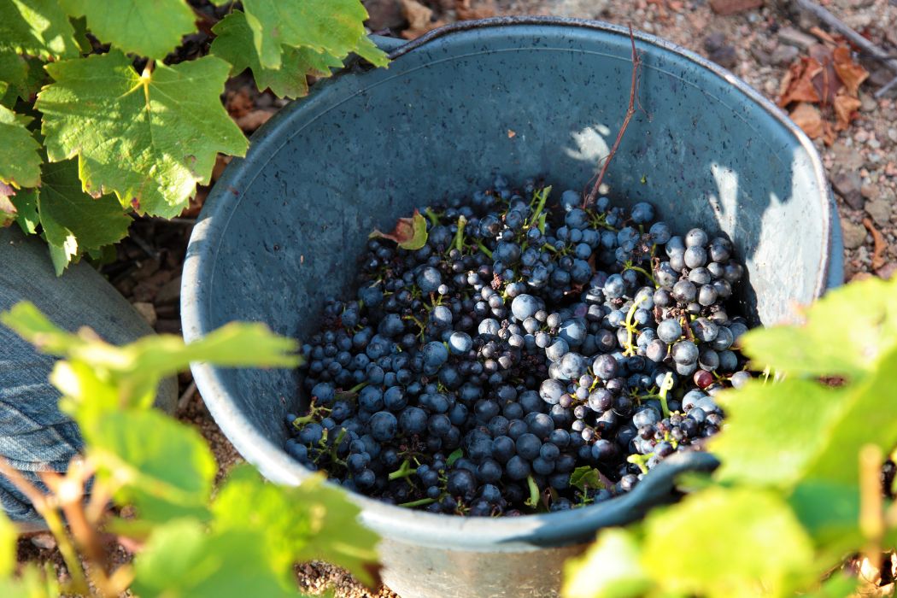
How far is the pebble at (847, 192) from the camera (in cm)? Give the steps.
Opposite edges: (852, 171), (852, 209)
Physical size ~ 10.2 cm
Size in the image = 209 - 171 = 38 px
Focal length ~ 840 px
Depth = focal length * physical size / size in the image = 840 * 10.2 / 38 = 225.5 cm
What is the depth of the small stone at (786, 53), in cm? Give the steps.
Opposite edges: (769, 55), (798, 55)
Physical size ~ 8.3 cm
Size in the image = 798 - 769 = 29 px
Depth = focal length * physical size / size in the image = 840 * 8.3 / 29 = 240.4 cm
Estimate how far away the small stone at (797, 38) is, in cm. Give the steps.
Opposite edges: (778, 29), (814, 44)
Physical size ~ 11.6 cm
Size in the image = sqrt((814 - 778)**2 + (44 - 29)**2) = 39 px
Depth = focal length * physical size / size in the image = 840 * 11.6 / 39 = 249.8 cm
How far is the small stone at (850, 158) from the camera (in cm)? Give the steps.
Opposite edges: (833, 157), (863, 157)
Physical size ~ 8.5 cm
Size in the image = 863 - 833 = 30 px
Depth = focal length * physical size / size in the image = 840 * 8.5 / 30 = 238.0 cm
